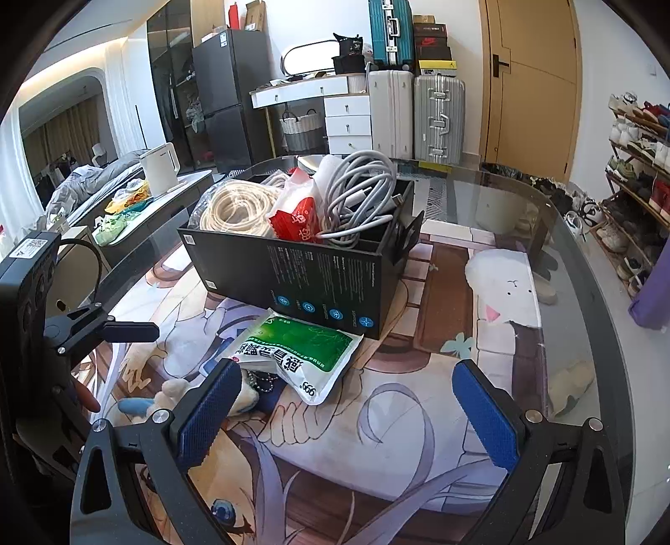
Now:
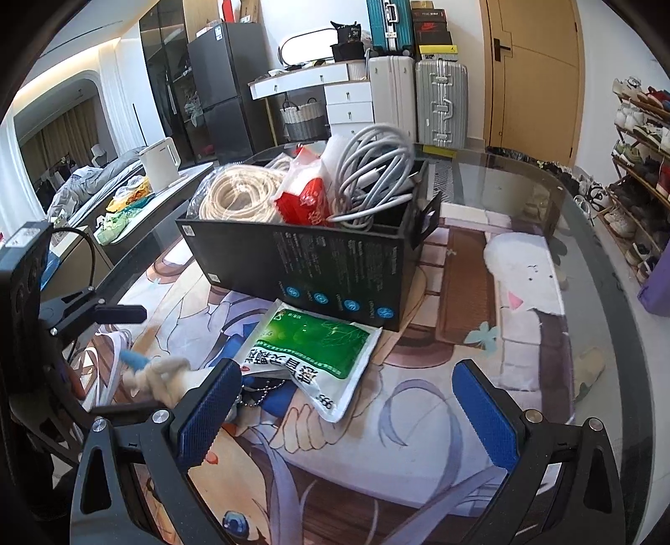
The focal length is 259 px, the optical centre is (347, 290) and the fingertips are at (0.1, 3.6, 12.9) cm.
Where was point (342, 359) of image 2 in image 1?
[326, 357]
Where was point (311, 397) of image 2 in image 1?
[296, 387]
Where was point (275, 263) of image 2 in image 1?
[268, 274]
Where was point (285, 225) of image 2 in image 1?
[278, 240]
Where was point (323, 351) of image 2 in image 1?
[309, 349]
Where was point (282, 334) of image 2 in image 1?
[272, 334]
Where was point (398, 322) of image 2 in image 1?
[378, 330]
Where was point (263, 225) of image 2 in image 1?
[258, 238]
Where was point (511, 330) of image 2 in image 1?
[487, 341]
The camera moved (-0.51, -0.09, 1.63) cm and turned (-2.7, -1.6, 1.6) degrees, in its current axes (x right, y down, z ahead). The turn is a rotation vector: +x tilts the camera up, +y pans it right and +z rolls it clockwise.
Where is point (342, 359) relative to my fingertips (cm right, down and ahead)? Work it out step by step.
Same point in image 1: (326, 357)
Lens distortion: too large to triangulate
Estimated depth: about 14.2 cm
Right of the camera = (x - centre x) * depth / focal length = (342 - 347) * 14.2 / 259 = -0.3 cm
Down from the camera = (y - centre y) * depth / focal length = (359 - 290) * 14.2 / 259 = 3.8 cm
Offset = (right, down, depth) - fingertips = (-0.3, 3.8, 14.2) - (0.1, 3.6, 12.9) = (-0.4, 0.2, 1.3) cm
Would closing now pinch that exact spot? maybe
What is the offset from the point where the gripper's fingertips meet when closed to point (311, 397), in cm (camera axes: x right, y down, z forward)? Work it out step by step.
Same point in image 1: (296, 387)
Lens distortion: too large to triangulate
Estimated depth: about 12.4 cm
Right of the camera: about -1.9 cm
Down from the camera: about 5.5 cm
Offset = (right, down, depth) - fingertips = (-1.9, 5.5, 12.4) - (0.1, 3.6, 12.9) = (-2.0, 1.9, -0.5) cm
Would closing now pinch that exact spot? maybe
